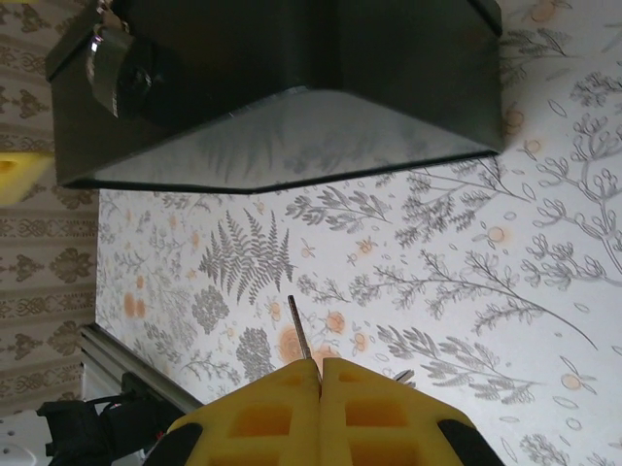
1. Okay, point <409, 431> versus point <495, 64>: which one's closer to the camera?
Point <409, 431>.
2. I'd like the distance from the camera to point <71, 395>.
73.5 cm.
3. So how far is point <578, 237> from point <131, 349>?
59.8 cm.
